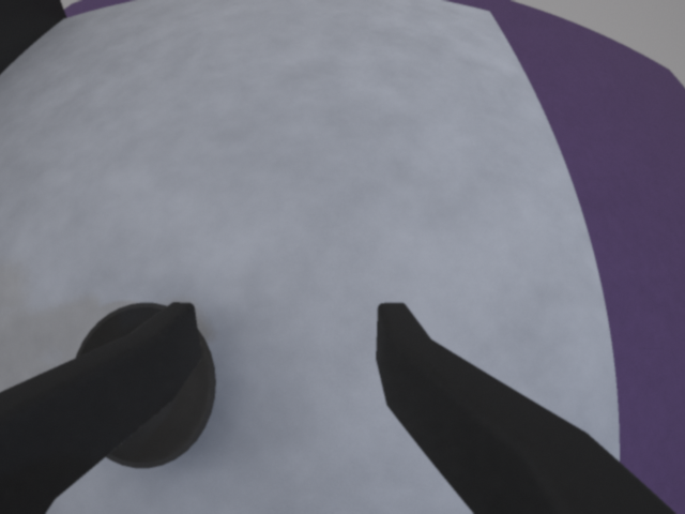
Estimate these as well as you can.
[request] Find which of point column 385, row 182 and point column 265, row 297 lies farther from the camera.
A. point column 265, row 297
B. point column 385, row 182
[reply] B.
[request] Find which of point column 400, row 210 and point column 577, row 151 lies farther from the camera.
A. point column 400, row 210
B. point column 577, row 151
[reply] B.
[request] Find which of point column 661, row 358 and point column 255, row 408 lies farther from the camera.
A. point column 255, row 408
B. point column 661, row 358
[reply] B.
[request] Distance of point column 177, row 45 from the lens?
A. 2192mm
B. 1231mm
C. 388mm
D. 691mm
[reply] C.
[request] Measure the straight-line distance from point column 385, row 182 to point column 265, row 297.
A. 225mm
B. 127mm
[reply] B.
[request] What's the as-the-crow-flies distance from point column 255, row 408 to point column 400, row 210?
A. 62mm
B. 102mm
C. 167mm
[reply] C.
